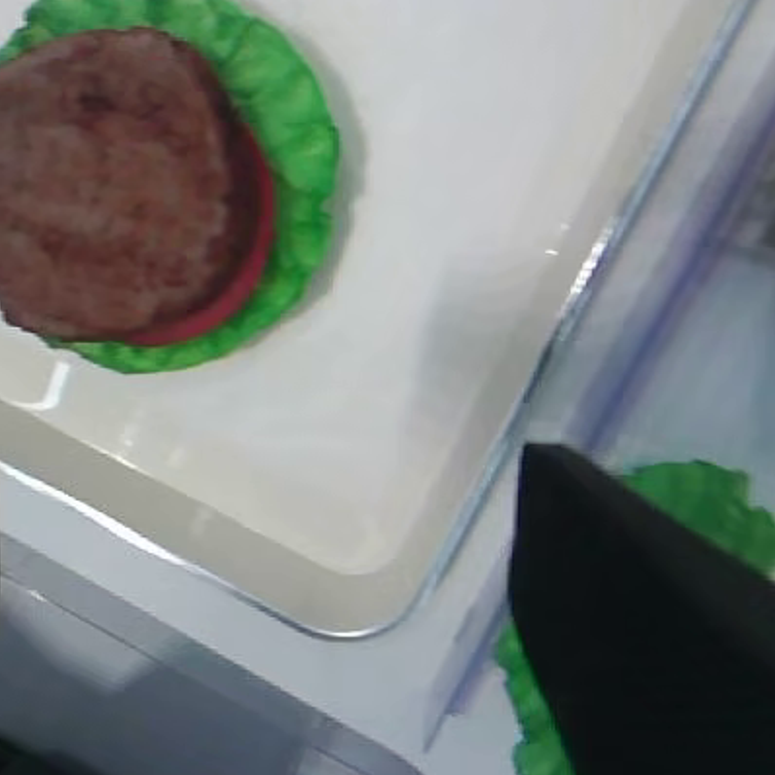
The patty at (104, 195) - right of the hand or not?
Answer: No
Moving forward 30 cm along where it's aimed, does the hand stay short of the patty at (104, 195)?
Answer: No
